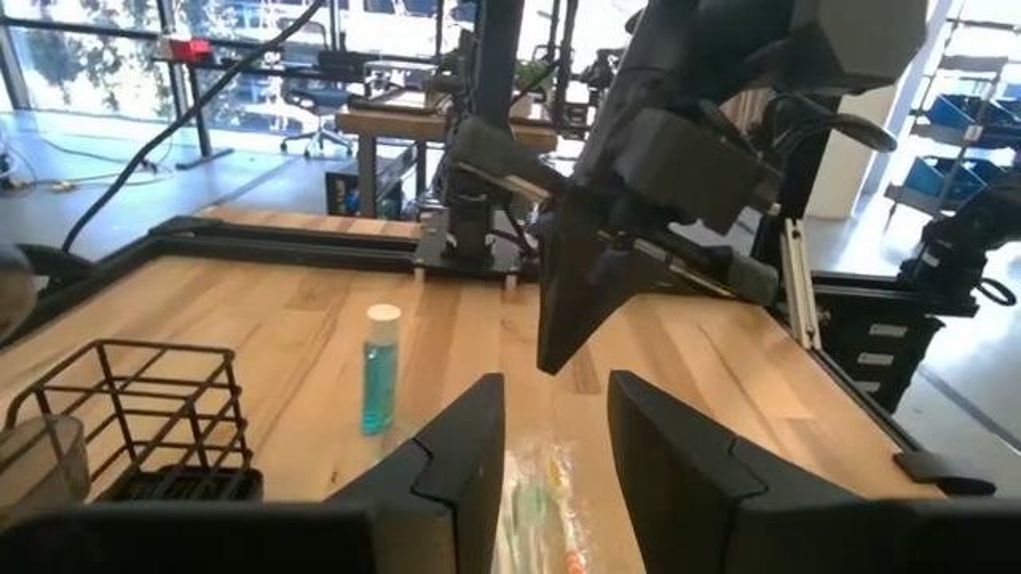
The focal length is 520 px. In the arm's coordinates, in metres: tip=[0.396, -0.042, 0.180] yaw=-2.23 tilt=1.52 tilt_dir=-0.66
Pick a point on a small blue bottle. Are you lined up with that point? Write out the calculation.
Small blue bottle: at (385, 313)
Going straight down, the gripper lands: below the picture
Error right in the picture ≈ -0.088 m
Error up in the picture ≈ 0.215 m
Picture right, in the arm's axes = (cos(yaw), sin(yaw)) = (cos(-2.23), sin(-2.23)) = (-0.612, -0.790)
Picture up, in the arm's axes = (-sin(yaw), cos(yaw)) = (0.790, -0.612)
Move = error right · picture right + error up · picture up = -0.088 · (-0.612, -0.790) + 0.215 · (0.790, -0.612) = (0.224, -0.062) m
Goal = tip + move = (0.396, -0.042) + (0.224, -0.062) = (0.620, -0.104) m
Length of the move = √(0.224² + (-0.062)²) = 0.232 m
Lined up (within 0.02 m)? 0.232 ≥ 0.02, so no
